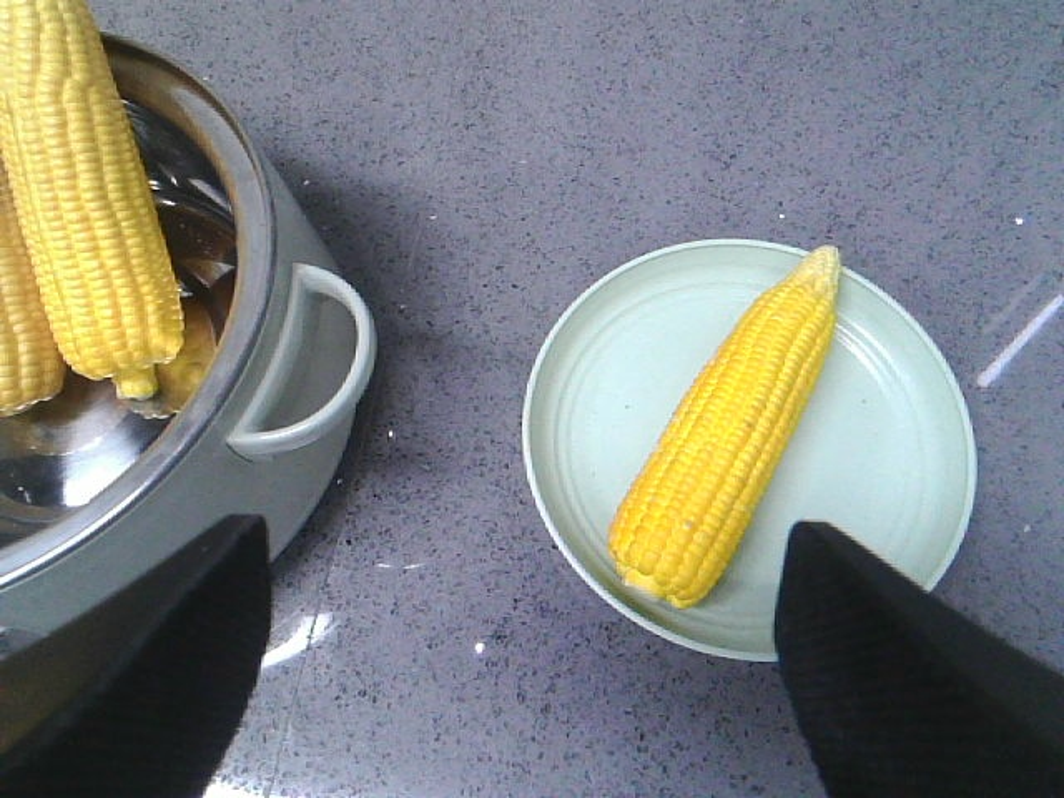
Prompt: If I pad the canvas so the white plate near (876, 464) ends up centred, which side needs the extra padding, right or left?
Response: right

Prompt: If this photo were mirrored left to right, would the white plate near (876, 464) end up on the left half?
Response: yes

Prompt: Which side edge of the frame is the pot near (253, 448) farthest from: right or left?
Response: right

